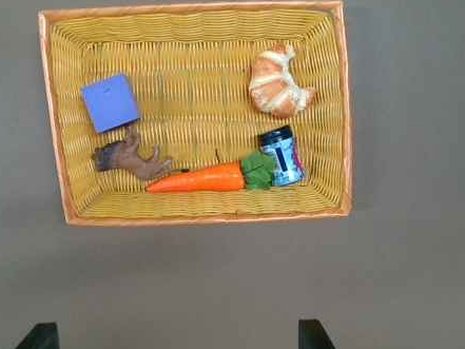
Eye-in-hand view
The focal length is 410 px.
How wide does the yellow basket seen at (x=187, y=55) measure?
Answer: 39.1 centimeters.
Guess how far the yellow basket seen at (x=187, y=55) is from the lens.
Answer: 58.3 centimeters.
